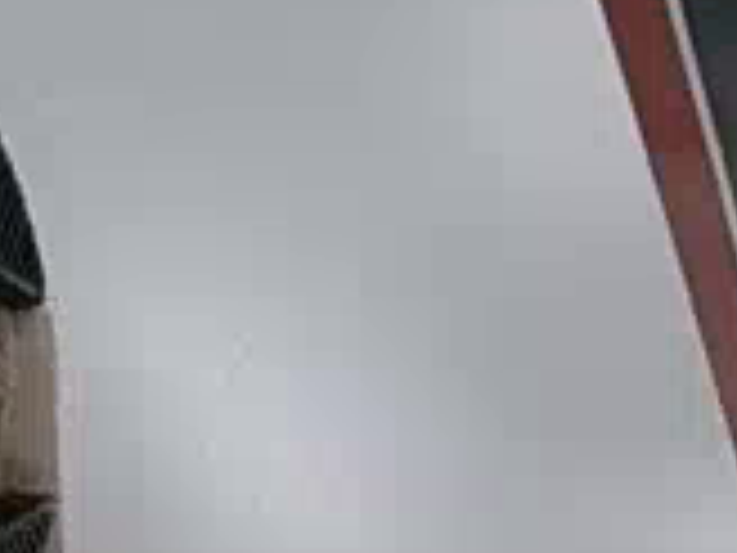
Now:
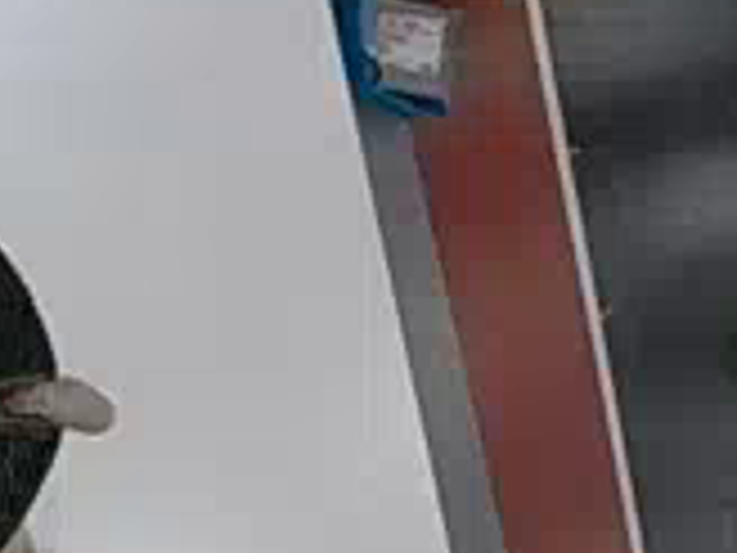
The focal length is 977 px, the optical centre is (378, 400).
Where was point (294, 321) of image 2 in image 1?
out of view
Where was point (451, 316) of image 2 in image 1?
out of view
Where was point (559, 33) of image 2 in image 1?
out of view
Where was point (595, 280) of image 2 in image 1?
out of view
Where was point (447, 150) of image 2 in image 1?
out of view
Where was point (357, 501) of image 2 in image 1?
out of view
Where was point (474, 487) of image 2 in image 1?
hidden
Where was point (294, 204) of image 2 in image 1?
out of view
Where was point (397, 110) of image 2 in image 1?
out of view
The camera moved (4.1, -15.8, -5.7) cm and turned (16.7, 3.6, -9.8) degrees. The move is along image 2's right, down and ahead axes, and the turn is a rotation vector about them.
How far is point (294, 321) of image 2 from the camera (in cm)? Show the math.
In image 1: out of view, so can't triangulate
Depth ≈ 43.8 cm
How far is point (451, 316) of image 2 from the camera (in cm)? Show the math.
In image 1: out of view, so can't triangulate
Depth ≈ 227.2 cm
